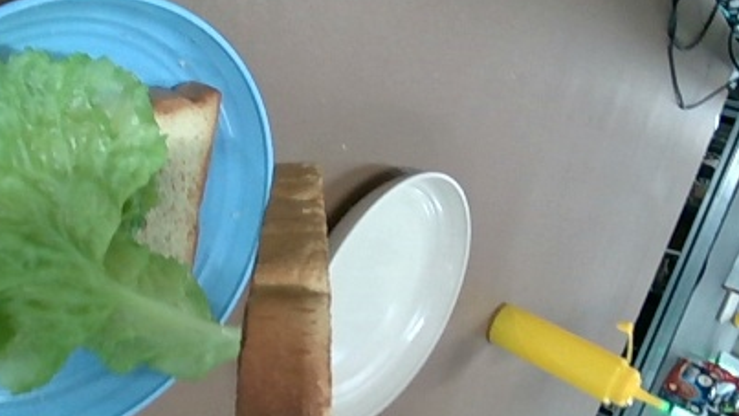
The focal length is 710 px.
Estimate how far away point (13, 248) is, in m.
0.228
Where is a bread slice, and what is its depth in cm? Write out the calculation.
Location: (285, 358)
Opposite edges: (242, 330), (329, 330)
Size in pixels = 329 − 242 = 87 px
Physical size ≈ 1.7 cm
Depth = focal length × physical size ÷ size in pixels = 710 × 1.7 ÷ 87 = 13.9 cm
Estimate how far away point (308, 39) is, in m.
0.385
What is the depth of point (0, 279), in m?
0.229
